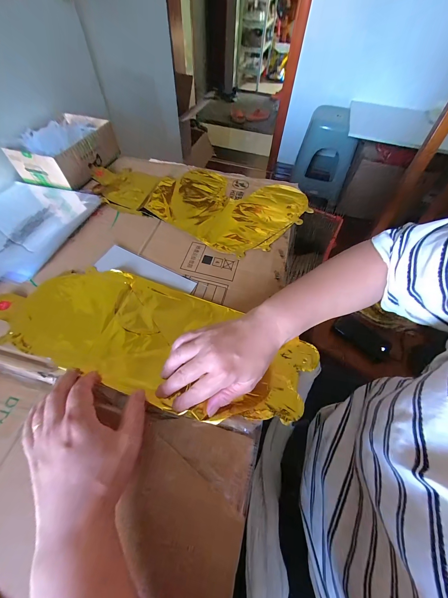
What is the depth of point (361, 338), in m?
0.694
